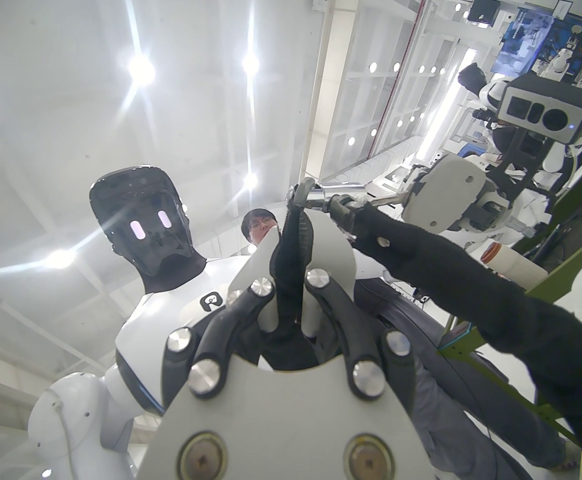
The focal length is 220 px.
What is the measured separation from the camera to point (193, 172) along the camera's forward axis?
13.627 ft

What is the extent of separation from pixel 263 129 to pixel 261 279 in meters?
4.977

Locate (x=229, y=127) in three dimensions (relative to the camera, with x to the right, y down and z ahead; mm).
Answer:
(-1170, -1959, 4090)

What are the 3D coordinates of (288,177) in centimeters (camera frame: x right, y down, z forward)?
(-4.9, -140.8, 579.5)

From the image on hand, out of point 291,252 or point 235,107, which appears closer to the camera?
point 291,252

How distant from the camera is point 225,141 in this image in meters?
4.206

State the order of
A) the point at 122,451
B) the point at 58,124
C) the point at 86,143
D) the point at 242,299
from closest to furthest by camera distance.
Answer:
1. the point at 242,299
2. the point at 122,451
3. the point at 58,124
4. the point at 86,143

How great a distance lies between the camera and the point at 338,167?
660.6 cm

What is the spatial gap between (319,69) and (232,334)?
18.707ft

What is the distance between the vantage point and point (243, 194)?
515.5 centimetres

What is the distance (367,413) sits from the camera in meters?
0.051

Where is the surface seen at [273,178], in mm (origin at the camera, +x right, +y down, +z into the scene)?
(-433, -1305, 5460)

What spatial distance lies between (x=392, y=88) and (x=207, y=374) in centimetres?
784.8

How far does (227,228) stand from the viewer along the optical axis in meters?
5.040

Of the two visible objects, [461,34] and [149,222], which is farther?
[461,34]

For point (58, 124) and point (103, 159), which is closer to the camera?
point (58, 124)

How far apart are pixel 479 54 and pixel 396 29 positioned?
222.2 cm

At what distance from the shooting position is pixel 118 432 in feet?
1.007

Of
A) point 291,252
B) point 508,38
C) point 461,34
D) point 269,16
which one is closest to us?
point 291,252

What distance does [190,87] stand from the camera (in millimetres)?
3349

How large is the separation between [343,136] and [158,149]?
4.573 meters

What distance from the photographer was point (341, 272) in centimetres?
10.0

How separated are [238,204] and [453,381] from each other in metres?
4.978
